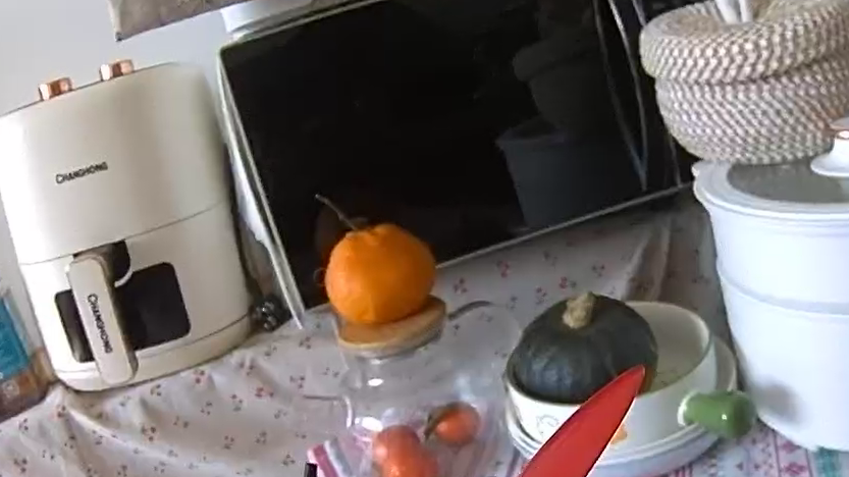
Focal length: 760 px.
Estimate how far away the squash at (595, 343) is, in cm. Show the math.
Real size ≈ 10.4 cm
Edges: (509, 372), (648, 326)
Apparent size = √((648 − 509)² + (372 − 326)²) = 146 px
Distance from the camera = focal length × real size ÷ apparent size = 760 × 10.4 ÷ 146 = 54.1 cm
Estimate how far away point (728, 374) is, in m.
0.527
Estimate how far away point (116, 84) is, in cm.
60.6
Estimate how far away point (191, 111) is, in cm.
67.0
